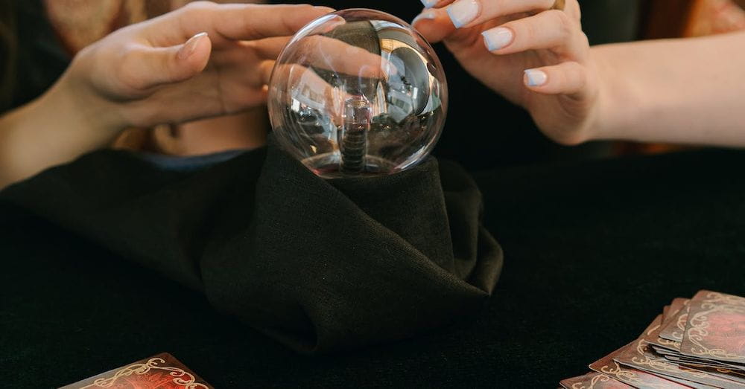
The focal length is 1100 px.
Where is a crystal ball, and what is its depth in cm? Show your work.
Position in the image: (357, 95)
Edge pixels: (268, 97), (447, 94)
Span in the image = √((447 − 268)² + (97 − 94)²) = 179 px
Actual span ≈ 10.5 cm
Distance = focal length × actual span ÷ span in the image = 1100 × 10.5 ÷ 179 = 64.5 cm
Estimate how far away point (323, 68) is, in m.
0.64
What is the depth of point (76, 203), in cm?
76.9
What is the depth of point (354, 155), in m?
0.66
